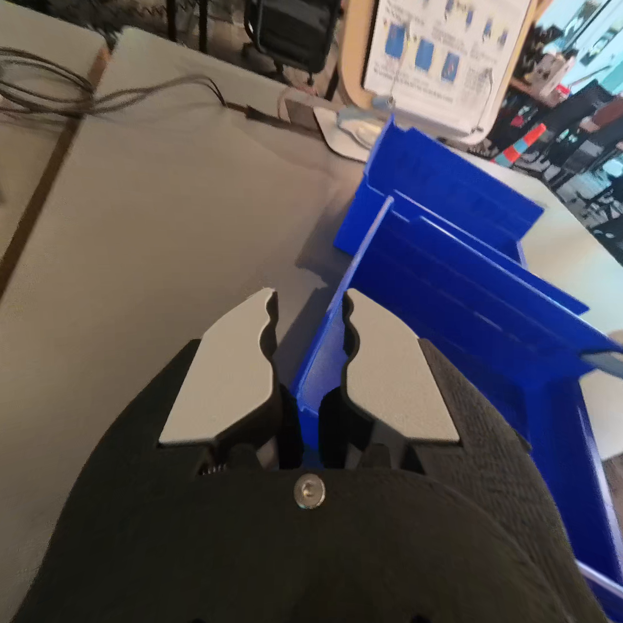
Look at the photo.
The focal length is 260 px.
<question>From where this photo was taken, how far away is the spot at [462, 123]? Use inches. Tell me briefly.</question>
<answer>Roughly 17.2 inches.</answer>
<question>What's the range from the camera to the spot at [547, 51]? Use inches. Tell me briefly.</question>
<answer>Looks like 87.5 inches.</answer>
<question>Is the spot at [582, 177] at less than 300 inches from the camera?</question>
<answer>yes</answer>
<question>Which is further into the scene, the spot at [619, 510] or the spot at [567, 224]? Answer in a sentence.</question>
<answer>The spot at [619, 510] is the more distant one.</answer>
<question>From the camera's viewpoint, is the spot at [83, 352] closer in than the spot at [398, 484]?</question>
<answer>no</answer>
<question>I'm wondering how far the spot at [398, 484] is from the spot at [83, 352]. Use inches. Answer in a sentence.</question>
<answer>I get 8.7 inches.</answer>
